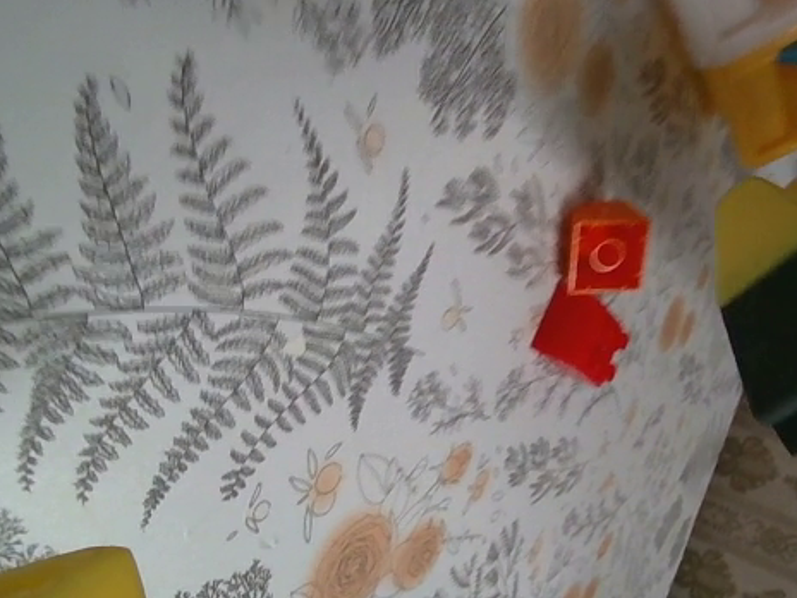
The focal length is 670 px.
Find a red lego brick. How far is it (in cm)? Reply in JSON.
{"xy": [608, 231], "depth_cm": 27.3}
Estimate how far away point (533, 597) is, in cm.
37.9
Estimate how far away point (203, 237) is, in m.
0.144
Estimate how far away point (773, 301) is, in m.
0.177
